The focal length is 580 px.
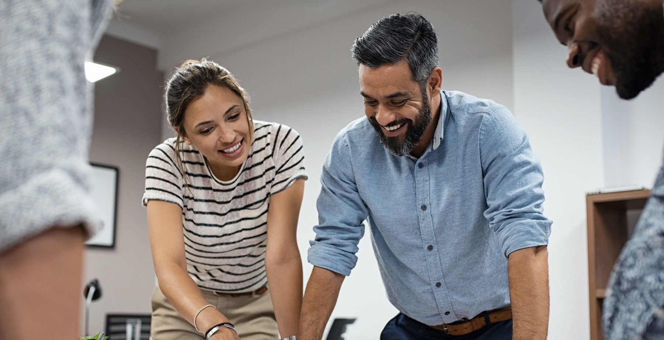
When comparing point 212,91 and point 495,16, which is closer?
point 212,91

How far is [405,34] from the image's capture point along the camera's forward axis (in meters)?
1.60

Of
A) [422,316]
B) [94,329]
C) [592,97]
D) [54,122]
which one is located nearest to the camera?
[54,122]

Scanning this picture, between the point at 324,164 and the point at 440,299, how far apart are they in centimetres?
53

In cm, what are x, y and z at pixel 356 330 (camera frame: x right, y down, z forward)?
(17, 108, 388)

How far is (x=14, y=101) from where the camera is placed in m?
0.42

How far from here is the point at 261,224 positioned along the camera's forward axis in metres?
1.83

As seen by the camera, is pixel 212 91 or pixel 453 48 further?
pixel 453 48

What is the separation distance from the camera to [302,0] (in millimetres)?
4496

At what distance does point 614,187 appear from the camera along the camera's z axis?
9.05 feet

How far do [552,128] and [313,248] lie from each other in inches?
78.2

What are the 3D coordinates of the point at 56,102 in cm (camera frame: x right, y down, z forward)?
(-20, -5, 43)

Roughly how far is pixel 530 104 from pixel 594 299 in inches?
44.6

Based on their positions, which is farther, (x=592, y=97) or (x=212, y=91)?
(x=592, y=97)

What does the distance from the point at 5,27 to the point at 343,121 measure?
3.85 meters

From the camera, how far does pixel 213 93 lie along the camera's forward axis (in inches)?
68.7

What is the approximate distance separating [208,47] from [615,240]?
3.72m

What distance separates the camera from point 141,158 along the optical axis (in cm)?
523

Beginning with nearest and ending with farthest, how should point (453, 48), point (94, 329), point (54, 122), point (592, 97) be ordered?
point (54, 122), point (592, 97), point (453, 48), point (94, 329)

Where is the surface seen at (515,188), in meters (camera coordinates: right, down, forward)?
(0.46, 0.05, 1.45)

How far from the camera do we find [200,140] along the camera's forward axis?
1766 millimetres

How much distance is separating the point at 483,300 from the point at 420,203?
32 centimetres

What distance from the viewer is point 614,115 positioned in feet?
10.1
